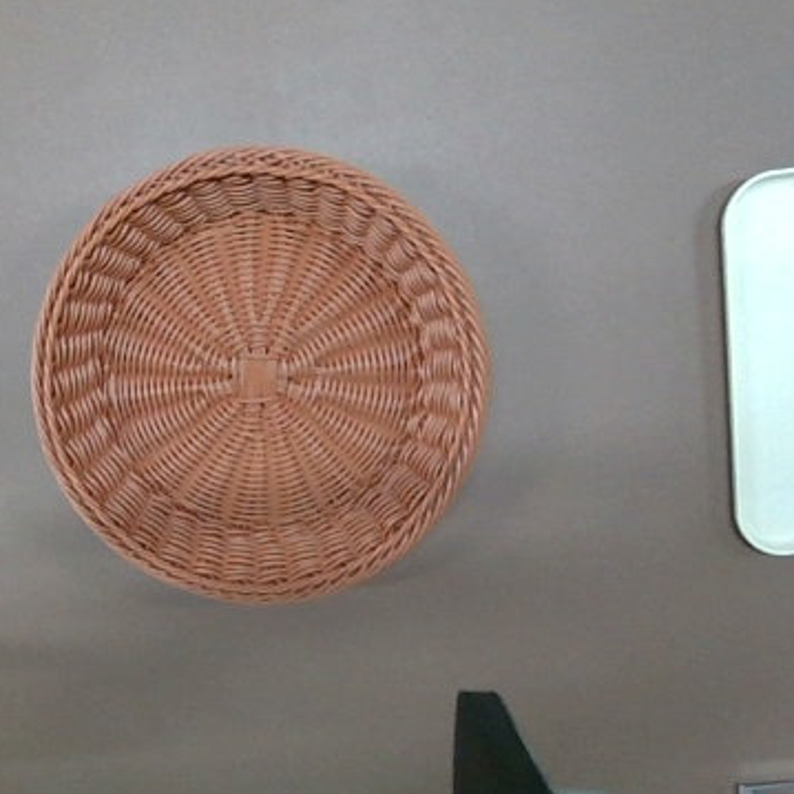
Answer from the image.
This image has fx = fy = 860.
Input: The round reddish-brown wicker basket @ (259,363): how wide? A rough figure will do.
Output: Maybe 29 centimeters.
Input: If I'm looking through this camera, how far away is the round reddish-brown wicker basket @ (259,363)? A rough figure will do.
Output: The round reddish-brown wicker basket @ (259,363) sits about 59 centimeters away.
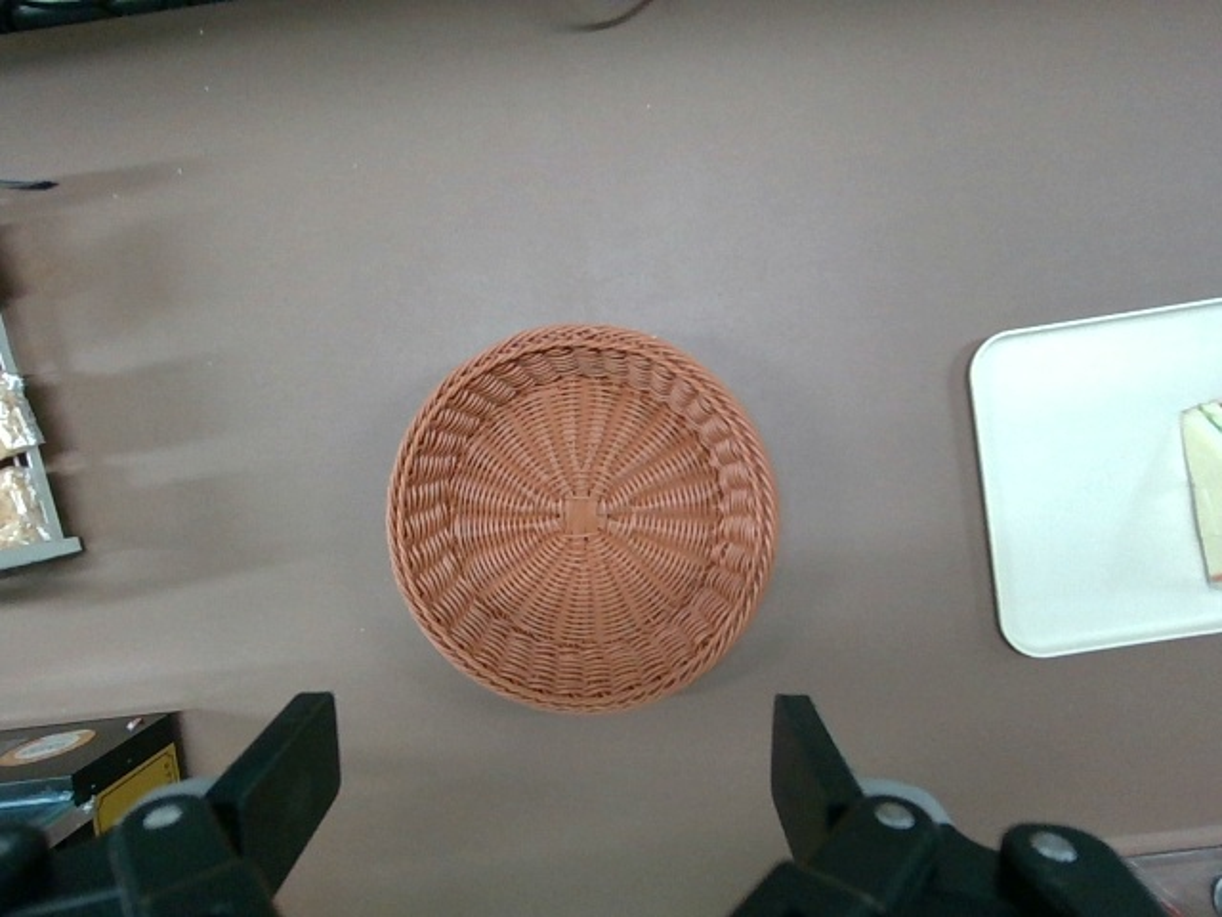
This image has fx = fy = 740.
Input: If I'm looking through this camera, how far away is the round reddish-brown wicker basket @ (583,511)? A rough figure will do.
Output: The round reddish-brown wicker basket @ (583,511) sits about 60 centimeters away.
